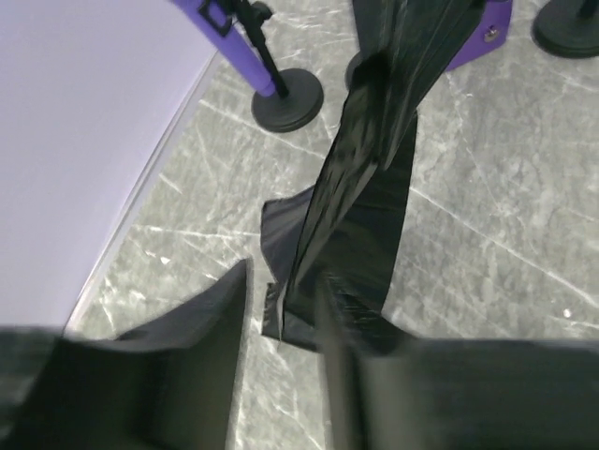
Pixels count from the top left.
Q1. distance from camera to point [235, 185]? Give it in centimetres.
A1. ~54.1 cm.

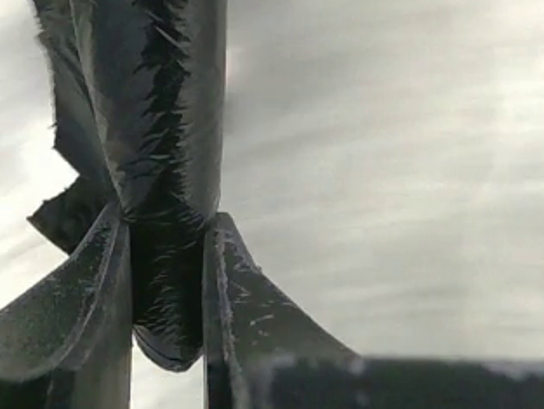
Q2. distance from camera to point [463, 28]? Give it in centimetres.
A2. ~18.3 cm.

